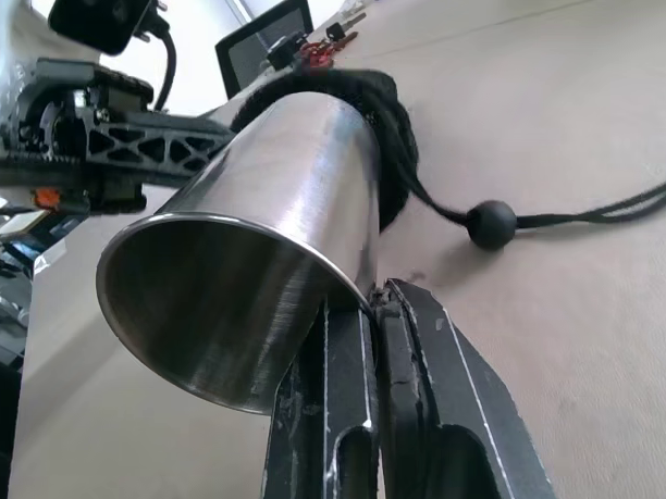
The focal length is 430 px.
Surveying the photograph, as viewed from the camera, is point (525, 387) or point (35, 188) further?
point (35, 188)

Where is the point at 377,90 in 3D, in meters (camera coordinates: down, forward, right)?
(-0.053, 0.144, 0.015)

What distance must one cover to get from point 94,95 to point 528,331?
0.554ft

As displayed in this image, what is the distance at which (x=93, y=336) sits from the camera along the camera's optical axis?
0.950 ft

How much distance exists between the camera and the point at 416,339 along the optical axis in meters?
0.070

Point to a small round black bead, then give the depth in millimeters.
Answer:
(491, 223), 143 millimeters

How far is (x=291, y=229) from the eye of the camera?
0.072 m

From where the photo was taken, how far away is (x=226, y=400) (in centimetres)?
10.5

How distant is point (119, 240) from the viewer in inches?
3.11

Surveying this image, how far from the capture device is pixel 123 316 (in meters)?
0.088

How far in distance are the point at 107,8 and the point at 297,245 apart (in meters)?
0.156

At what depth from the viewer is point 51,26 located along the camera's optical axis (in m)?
0.157

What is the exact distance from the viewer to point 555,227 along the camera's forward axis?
0.469ft

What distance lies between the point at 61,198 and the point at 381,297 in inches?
5.50

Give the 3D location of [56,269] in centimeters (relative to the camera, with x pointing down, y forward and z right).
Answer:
(2.2, 47.4, -31.2)

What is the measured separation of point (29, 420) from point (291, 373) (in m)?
0.270

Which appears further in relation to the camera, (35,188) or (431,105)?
(431,105)

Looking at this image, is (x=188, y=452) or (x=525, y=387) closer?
(x=525, y=387)
